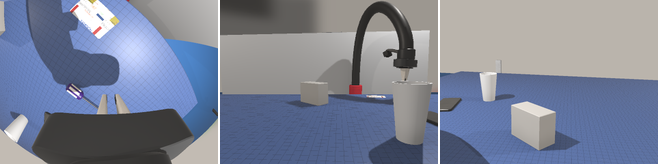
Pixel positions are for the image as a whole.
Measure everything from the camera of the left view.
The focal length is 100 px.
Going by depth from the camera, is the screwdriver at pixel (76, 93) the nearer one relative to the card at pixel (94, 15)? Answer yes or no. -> no
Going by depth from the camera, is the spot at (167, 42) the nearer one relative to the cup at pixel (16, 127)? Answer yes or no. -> yes
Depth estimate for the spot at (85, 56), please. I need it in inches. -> 7.3 in
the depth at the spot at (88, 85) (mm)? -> 213 mm
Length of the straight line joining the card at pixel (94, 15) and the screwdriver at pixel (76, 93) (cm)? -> 16.1 cm
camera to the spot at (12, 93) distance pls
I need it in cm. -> 22.3 cm
